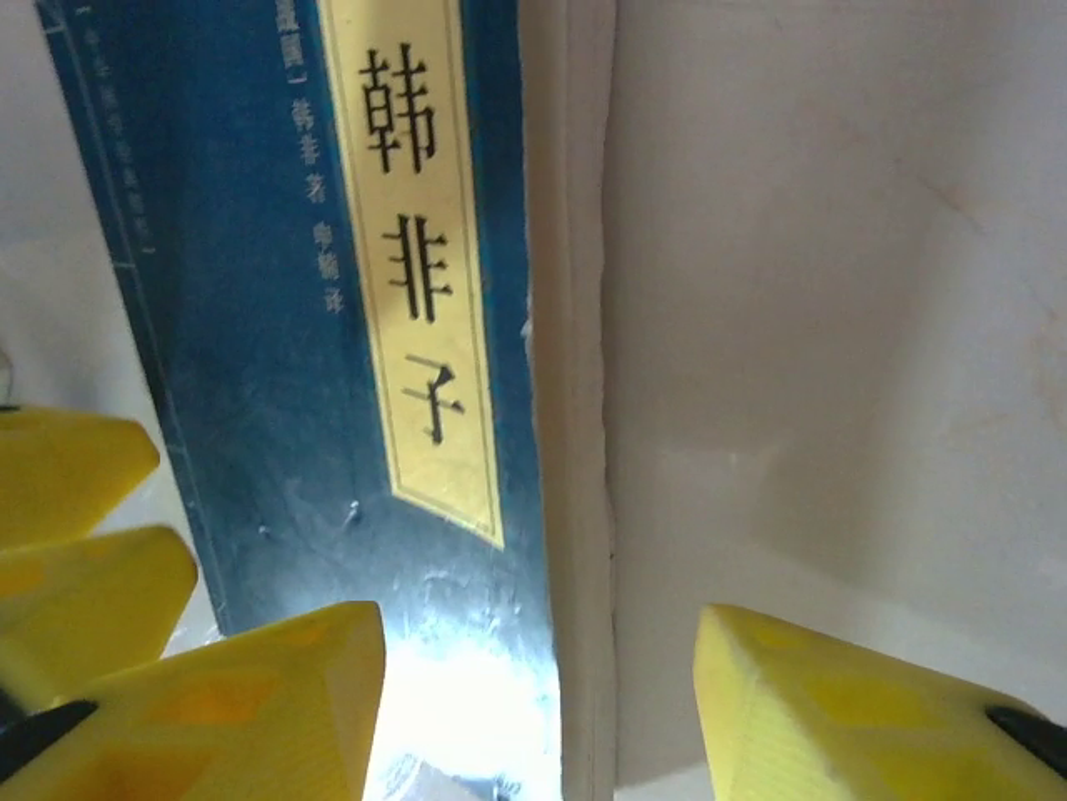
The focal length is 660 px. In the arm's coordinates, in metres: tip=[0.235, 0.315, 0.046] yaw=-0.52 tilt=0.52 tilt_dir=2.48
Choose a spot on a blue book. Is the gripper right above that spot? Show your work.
Blue book: pixel (305, 166)
Spot straight below the gripper: (617, 536)
Gap right in the picture: about -0.054 m
Gap up in the picture: about 0.061 m
Picture right, in the arm's axes = (cos(yaw), sin(yaw)) = (cos(-0.52), sin(-0.52)) = (0.868, -0.497)
Picture up, in the arm's axes = (-sin(yaw), cos(yaw)) = (0.497, 0.868)
Move = gap right * picture right + gap up * picture up = -0.054 * (0.868, -0.497) + 0.061 * (0.497, 0.868) = (-0.017, 0.080) m
Goal = tip + move = (0.235, 0.315) + (-0.017, 0.080) = (0.218, 0.395) m
Length of the move = sqrt((-0.017)^2 + 0.080^2) = 0.082 m
Lined up (within 0.02 m)? 0.082 >= 0.02, so no
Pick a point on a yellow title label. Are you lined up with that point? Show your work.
Yellow title label: pixel (394, 50)
Spot straight below the gripper: (617, 536)
Gap right in the picture: about -0.031 m
Gap up in the picture: about 0.077 m
Picture right, in the arm's axes = (cos(yaw), sin(yaw)) = (cos(-0.52), sin(-0.52)) = (0.868, -0.497)
Picture up, in the arm's axes = (-sin(yaw), cos(yaw)) = (0.497, 0.868)
Move = gap right * picture right + gap up * picture up = -0.031 * (0.868, -0.497) + 0.077 * (0.497, 0.868) = (0.011, 0.082) m
Goal = tip + move = (0.235, 0.315) + (0.011, 0.082) = (0.246, 0.397) m
Length of the move = sqrt(0.011^2 + 0.082^2) = 0.083 m
Lined up (within 0.02 m)? 0.083 >= 0.02, so no
